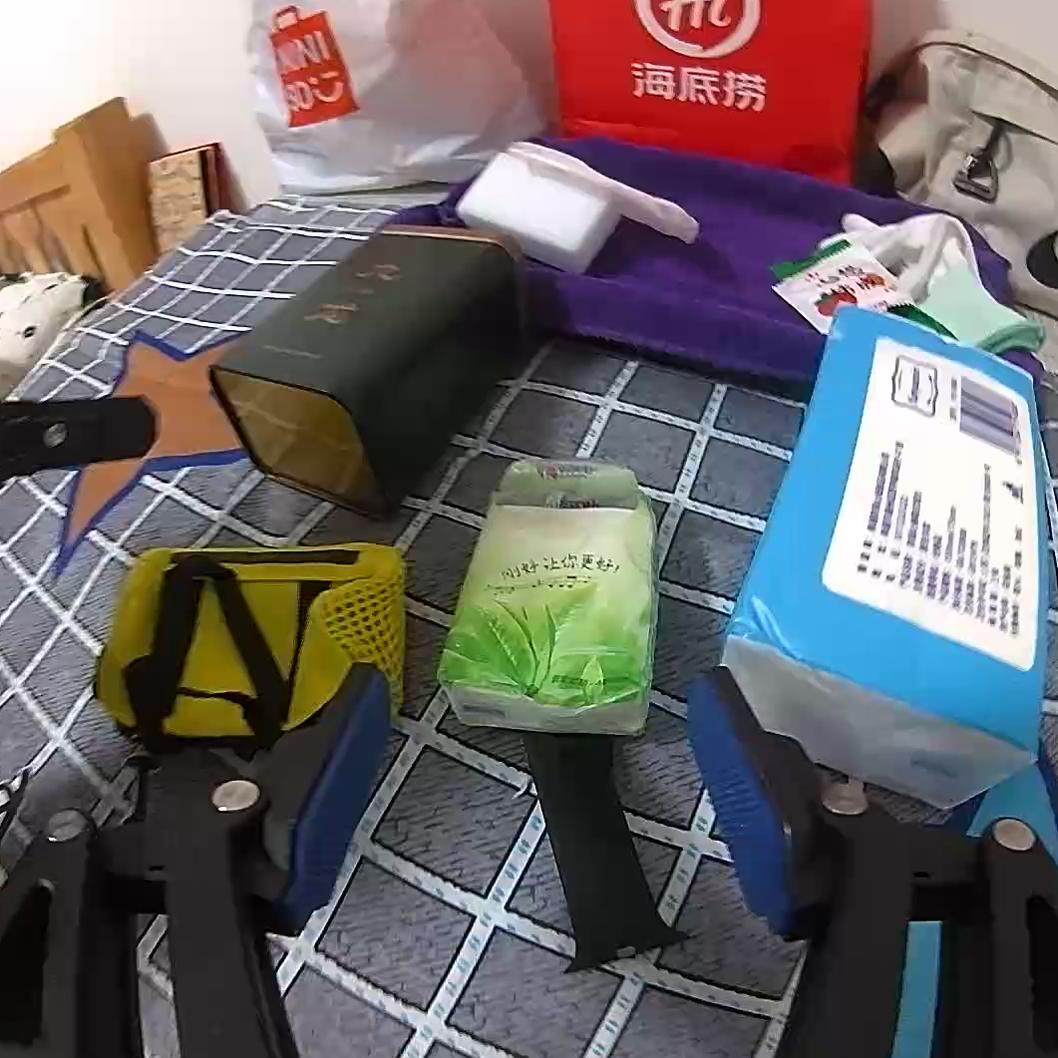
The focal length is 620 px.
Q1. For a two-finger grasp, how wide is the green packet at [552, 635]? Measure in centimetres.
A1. 5

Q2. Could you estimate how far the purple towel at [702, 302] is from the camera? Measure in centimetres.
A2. 25

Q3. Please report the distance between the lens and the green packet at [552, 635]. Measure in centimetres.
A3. 16

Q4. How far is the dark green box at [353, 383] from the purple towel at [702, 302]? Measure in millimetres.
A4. 150

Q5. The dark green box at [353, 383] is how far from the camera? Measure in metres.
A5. 0.19

